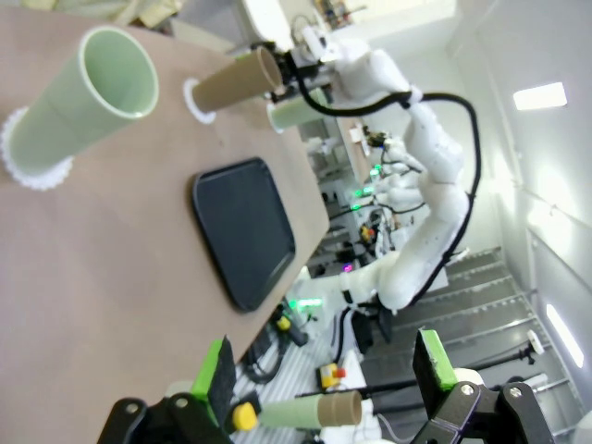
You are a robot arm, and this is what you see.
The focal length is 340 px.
**Question:** Camera-to-surface at (64, 351) range in m?
**Answer:** 0.26 meters

**Question:** the depth at the surface at (50, 146) in m?
**Answer:** 0.24 meters

**Question:** What is the distance between the camera and the surface at (59, 218) in m?
**Answer:** 0.30 meters

